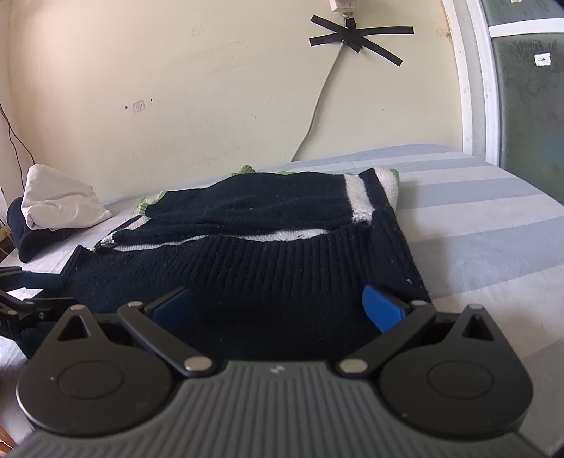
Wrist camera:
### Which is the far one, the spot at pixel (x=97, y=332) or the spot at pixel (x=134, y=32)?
The spot at pixel (x=134, y=32)

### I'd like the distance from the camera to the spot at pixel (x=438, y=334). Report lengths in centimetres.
~7.6 cm

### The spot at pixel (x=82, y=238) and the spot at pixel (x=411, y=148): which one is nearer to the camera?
The spot at pixel (x=82, y=238)

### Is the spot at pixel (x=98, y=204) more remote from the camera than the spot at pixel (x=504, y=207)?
Yes

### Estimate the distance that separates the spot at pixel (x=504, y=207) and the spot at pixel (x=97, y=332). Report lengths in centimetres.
~38.2 cm

